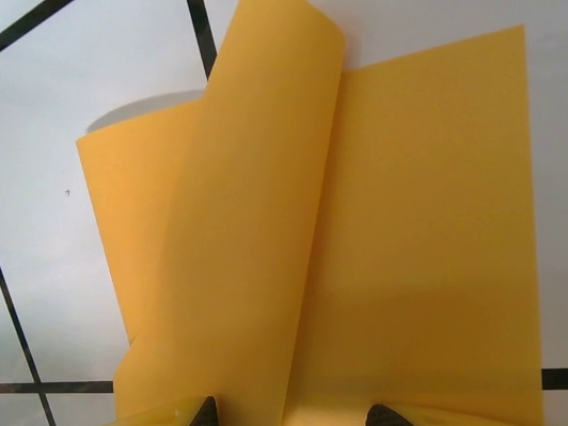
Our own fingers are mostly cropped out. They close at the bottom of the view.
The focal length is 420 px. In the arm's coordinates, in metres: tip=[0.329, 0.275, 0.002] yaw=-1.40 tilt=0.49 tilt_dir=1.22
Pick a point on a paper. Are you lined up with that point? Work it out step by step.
Paper: at (408, 304)
Going straight down, the gripper lands at: (302, 416)
Offset right in the image ≈ 0.024 m
Offset up in the image ≈ 0.030 m
Image right, in the arm's axes = (cos(yaw), sin(yaw)) = (cos(-1.40), sin(-1.40)) = (0.170, -0.985)
Image up, in the arm's axes = (-sin(yaw), cos(yaw)) = (0.985, 0.170)
Move = offset right * image right + offset up * image up = 0.024 * (0.170, -0.985) + 0.030 * (0.985, 0.170) = (0.034, -0.019) m
Goal = tip + move = (0.329, 0.275) + (0.034, -0.019) = (0.363, 0.256) m
Length of the move = sqrt(0.034^2 + (-0.019)^2) = 0.039 m
Lined up (within 0.02 m)? 0.039 >= 0.02, so no
